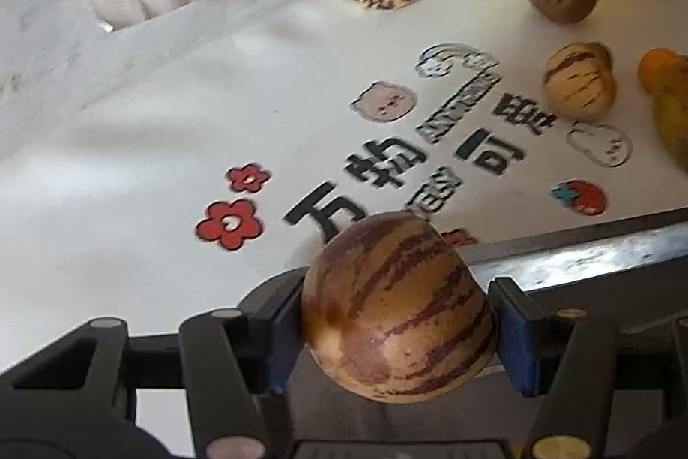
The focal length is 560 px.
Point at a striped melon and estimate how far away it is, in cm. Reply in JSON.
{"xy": [395, 316], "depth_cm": 12.0}
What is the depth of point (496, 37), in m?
0.406
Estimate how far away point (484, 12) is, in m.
0.433
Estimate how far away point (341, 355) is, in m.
0.123
